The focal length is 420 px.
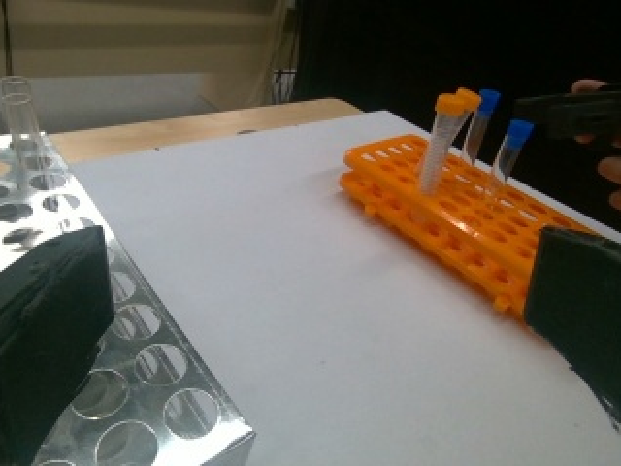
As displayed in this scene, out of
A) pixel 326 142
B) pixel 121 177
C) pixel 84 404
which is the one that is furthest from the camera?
pixel 326 142

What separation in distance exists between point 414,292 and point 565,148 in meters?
0.900

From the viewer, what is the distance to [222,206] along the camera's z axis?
0.374 meters

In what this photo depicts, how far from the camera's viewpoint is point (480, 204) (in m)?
0.386

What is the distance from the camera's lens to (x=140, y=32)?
1465 millimetres

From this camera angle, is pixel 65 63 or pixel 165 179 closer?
pixel 165 179

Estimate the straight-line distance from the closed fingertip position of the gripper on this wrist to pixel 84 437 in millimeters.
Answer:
98

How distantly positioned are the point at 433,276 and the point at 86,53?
149.3cm

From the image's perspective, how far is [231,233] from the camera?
1.138 ft

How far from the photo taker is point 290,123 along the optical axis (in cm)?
61.2

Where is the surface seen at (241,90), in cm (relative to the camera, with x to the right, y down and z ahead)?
(-33.7, -69.3, 202.2)

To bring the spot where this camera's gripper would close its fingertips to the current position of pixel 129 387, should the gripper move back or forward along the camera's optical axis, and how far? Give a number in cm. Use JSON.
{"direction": "forward", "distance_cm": 3.5}

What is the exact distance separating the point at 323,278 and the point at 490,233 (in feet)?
0.464

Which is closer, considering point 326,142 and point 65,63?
point 326,142

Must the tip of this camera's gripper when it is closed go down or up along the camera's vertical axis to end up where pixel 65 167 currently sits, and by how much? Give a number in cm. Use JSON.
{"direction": "up", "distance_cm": 4.1}

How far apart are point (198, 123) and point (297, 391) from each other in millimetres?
409

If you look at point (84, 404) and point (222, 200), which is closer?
point (84, 404)

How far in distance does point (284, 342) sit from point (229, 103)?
6.676ft

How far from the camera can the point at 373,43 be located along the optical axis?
1.410 meters

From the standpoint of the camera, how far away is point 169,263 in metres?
0.300

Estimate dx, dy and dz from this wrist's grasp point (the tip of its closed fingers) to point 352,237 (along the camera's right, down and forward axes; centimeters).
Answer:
(3.7, 0.2, 27.3)

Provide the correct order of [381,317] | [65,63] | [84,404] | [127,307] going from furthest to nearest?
[65,63]
[381,317]
[127,307]
[84,404]

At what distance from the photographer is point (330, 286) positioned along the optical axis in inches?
12.84

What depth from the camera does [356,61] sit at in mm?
1487

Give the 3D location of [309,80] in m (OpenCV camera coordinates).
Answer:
(-0.007, -0.550, 1.524)

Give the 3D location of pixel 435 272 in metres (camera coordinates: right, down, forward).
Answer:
(0.106, 0.034, 0.372)

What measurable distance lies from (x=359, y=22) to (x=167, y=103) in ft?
3.811
